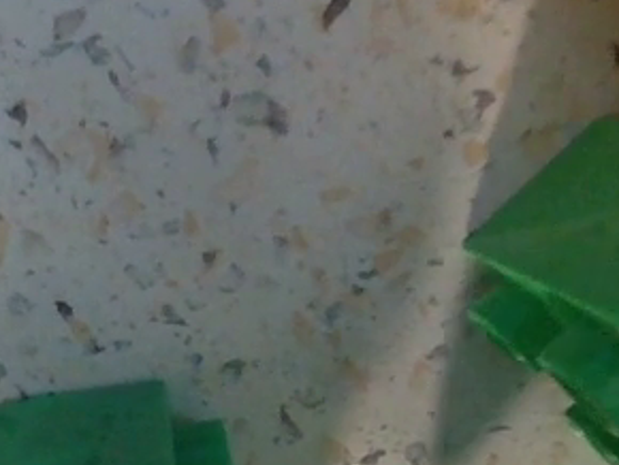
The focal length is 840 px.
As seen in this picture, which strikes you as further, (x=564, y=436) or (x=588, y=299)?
(x=564, y=436)

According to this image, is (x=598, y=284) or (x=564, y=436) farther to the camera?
(x=564, y=436)

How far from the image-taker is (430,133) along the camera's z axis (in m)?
0.091

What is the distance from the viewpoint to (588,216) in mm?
79

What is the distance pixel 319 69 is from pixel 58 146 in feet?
0.089

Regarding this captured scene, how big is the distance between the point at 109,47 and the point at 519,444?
63mm

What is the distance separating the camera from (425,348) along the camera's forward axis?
0.309ft

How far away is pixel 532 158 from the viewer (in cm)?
9.3

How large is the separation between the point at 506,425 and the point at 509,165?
0.029 meters

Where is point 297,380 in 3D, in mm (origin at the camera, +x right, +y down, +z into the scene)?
(-1, 16, 92)

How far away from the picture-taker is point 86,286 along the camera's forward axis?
8.6 centimetres

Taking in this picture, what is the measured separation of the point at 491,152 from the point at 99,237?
0.137 ft

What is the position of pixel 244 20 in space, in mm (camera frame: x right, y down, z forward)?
(-7, -21, 86)

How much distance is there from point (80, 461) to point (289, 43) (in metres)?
0.046

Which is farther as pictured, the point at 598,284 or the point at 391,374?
the point at 391,374

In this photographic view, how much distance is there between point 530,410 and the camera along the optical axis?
0.098 metres

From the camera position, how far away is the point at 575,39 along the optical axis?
0.092m

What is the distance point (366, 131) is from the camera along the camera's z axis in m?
0.089

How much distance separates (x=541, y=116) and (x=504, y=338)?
2.4cm

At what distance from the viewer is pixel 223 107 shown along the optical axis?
8.6cm

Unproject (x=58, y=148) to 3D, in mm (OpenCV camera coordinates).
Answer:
(-25, -9, 84)
